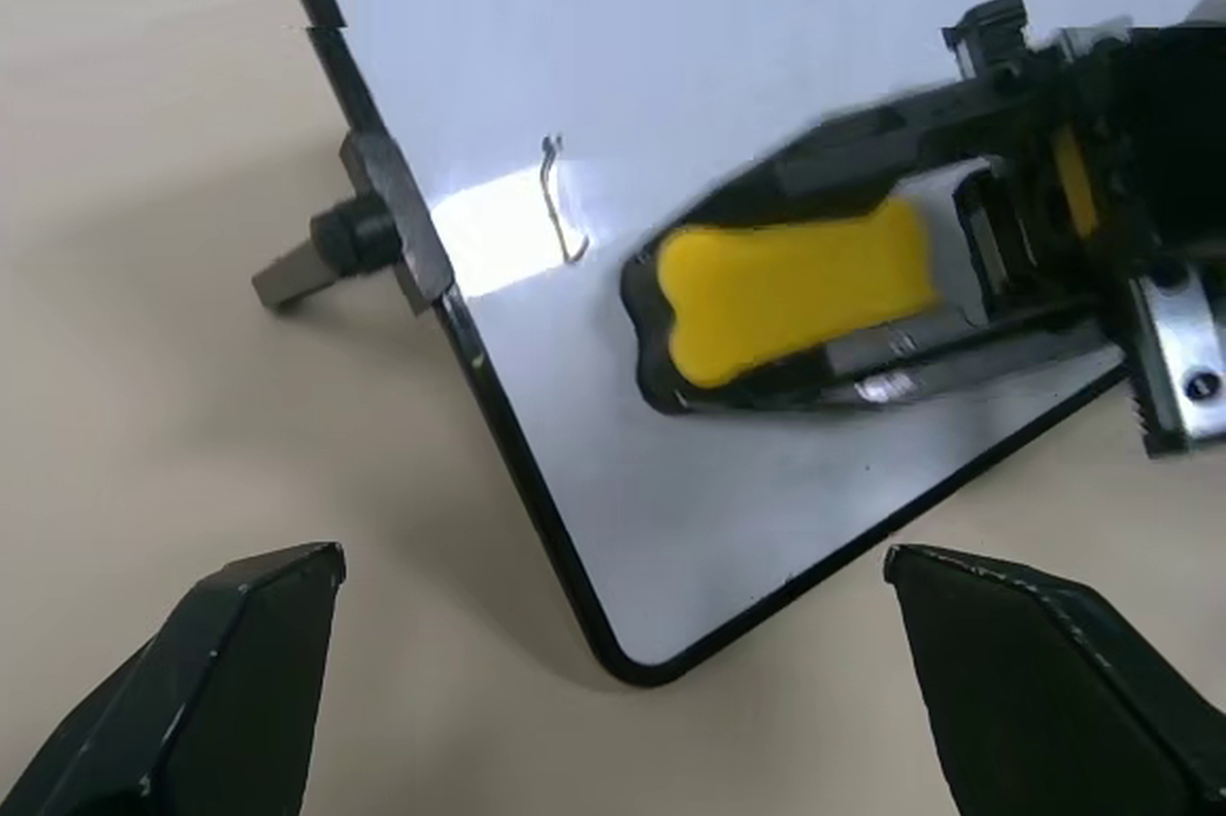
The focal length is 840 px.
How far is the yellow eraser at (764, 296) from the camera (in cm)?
16.6
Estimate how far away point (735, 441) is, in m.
0.163
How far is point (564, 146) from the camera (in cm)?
14.8
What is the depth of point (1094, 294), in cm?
15.2
